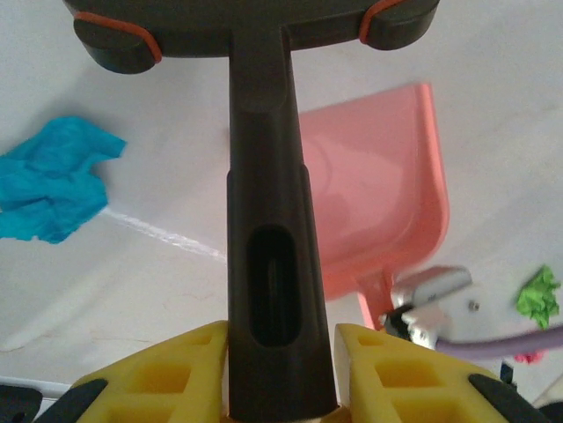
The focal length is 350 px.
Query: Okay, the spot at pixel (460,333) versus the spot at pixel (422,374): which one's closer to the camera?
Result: The spot at pixel (422,374).
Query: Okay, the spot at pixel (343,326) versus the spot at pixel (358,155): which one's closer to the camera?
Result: The spot at pixel (343,326).
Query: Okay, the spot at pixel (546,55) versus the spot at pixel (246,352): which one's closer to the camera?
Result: The spot at pixel (246,352).
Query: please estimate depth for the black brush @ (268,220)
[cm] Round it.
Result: 9 centimetres.
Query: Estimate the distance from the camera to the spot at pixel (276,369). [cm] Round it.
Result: 8 centimetres.
